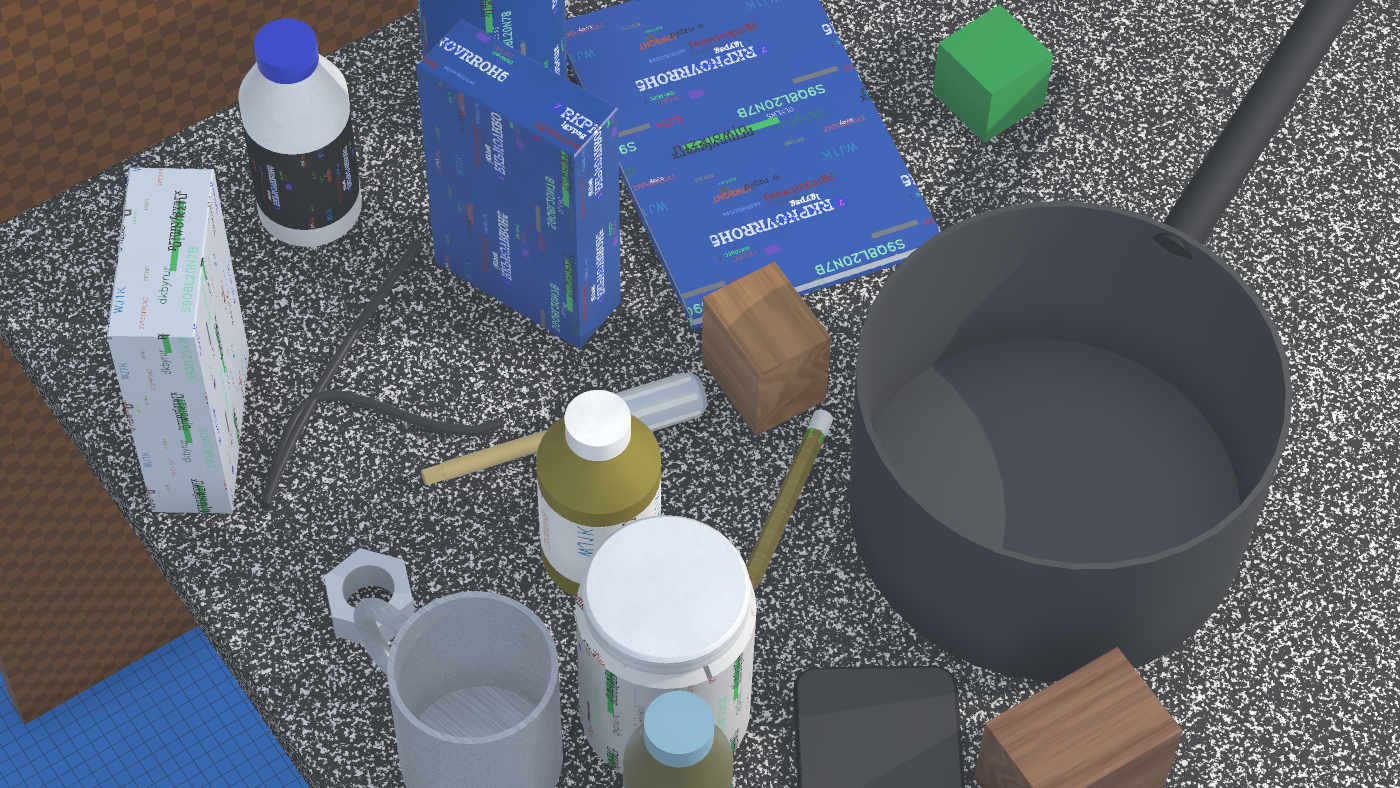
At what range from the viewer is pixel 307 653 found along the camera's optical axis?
60.04 inches

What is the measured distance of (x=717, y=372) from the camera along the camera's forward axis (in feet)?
5.253

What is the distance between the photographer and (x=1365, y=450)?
1594 millimetres

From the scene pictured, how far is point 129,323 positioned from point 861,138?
0.429m

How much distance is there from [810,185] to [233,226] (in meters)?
0.297

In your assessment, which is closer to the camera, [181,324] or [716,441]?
[181,324]

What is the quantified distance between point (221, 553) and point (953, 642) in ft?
1.162

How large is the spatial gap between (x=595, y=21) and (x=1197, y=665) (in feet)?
1.563

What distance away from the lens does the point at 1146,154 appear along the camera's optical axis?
1.688 m

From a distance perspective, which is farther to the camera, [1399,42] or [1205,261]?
[1399,42]

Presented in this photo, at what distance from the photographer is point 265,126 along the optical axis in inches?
61.80

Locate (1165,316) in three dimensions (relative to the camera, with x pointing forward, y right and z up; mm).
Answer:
(1572, 227, 38)

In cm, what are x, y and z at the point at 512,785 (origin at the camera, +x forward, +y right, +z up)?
(144.5, -8.4, -17.6)

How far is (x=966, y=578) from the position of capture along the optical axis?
146.1 centimetres

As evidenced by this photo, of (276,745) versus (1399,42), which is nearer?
(1399,42)

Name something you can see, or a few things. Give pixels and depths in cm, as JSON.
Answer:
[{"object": "bottle", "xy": [593, 481], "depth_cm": 146.4}, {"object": "block", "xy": [765, 348], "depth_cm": 155.2}]

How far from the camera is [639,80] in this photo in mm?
1695

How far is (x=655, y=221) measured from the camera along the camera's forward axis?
1.647 m
